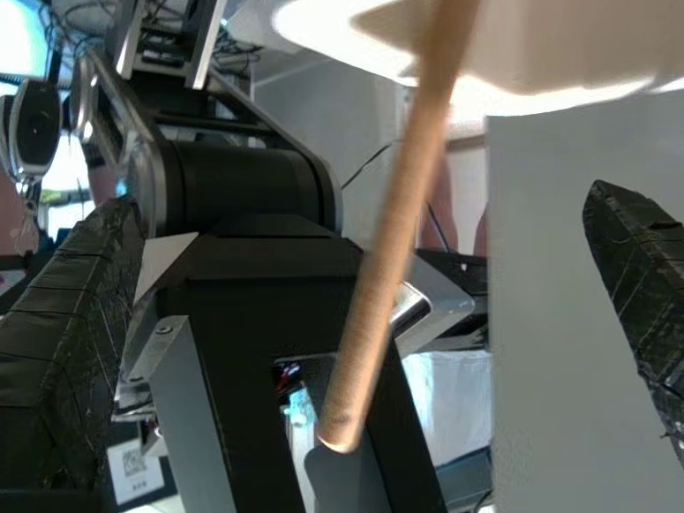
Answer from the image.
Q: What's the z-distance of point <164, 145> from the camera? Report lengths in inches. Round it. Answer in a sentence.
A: The estimated depth of point <164, 145> from the camera is 17 in.
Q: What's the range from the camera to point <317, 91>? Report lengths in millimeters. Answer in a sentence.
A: The camera is separated from point <317, 91> by 1527 mm.
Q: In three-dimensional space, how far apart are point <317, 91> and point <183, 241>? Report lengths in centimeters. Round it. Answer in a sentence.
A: Measured in 3D, the distance from point <317, 91> to point <183, 241> is 122 cm.
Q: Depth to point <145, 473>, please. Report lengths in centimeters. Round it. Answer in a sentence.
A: Seen from the camera, point <145, 473> lies at a depth of 102 cm.
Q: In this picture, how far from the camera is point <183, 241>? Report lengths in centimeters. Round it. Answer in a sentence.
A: Seen from the camera, point <183, 241> lies at a depth of 38 cm.
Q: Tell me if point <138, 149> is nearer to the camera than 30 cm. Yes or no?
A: No
